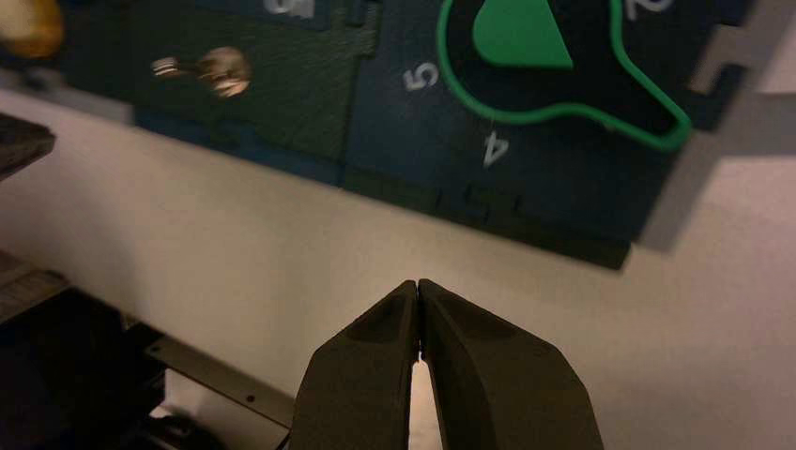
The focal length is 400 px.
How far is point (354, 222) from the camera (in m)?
0.251
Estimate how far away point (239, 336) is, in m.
0.319
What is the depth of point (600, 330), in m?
0.223
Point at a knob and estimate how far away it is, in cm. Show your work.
Location: (522, 33)
Opposite edges: (472, 34), (560, 34)
Size in the image = 560 - 472 = 88 px
Physical size ~ 2.5 cm
Depth = focal length * physical size / size in the image = 400 * 2.5 / 88 = 11.4 cm
